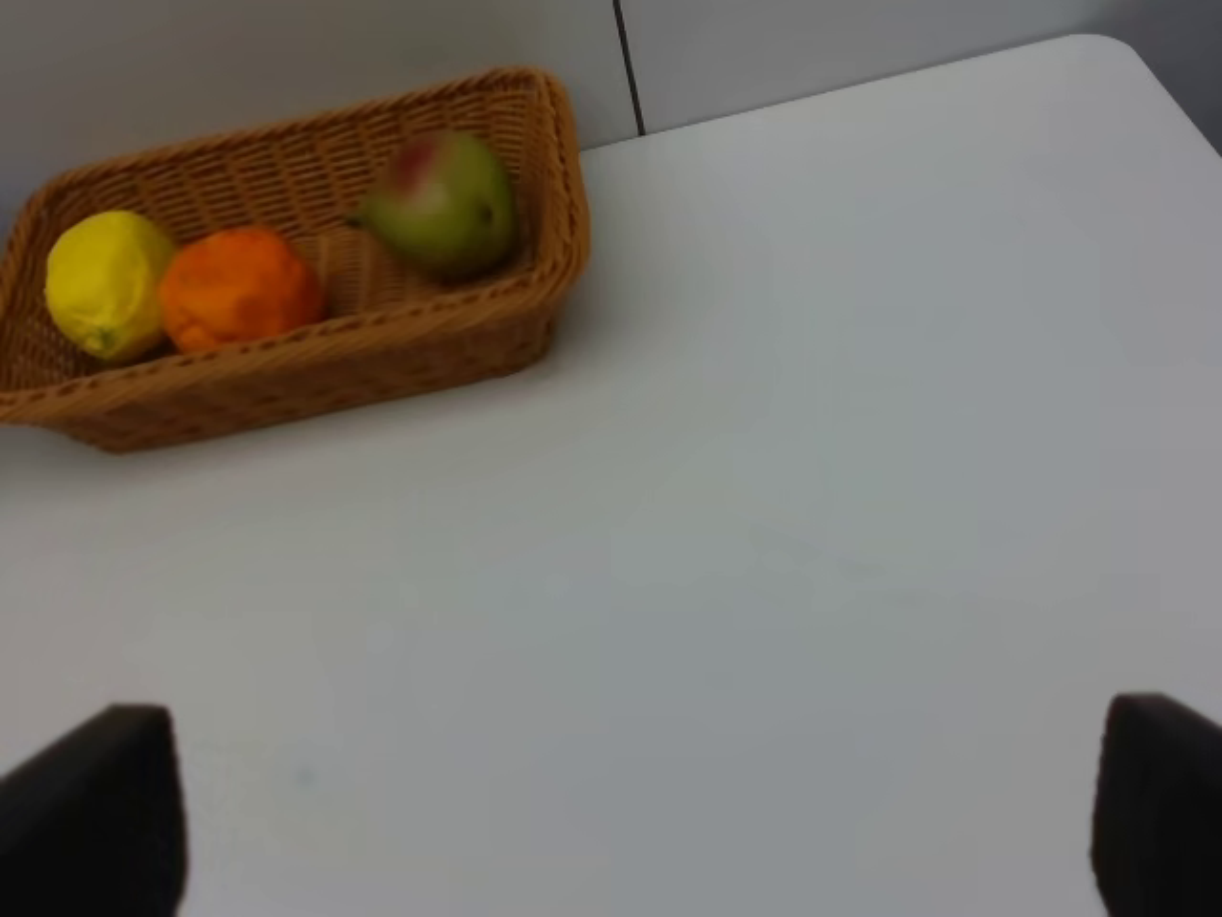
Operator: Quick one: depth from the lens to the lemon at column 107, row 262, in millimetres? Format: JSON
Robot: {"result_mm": 559}
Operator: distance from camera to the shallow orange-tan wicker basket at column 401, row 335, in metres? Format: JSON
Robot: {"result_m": 0.49}
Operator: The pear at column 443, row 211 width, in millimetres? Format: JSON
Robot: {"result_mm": 70}
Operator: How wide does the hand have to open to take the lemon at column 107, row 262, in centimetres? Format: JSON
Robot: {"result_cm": 5}
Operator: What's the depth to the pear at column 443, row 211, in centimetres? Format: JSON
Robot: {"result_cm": 55}
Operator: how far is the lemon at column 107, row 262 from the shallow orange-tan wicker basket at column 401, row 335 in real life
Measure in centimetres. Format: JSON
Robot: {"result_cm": 17}
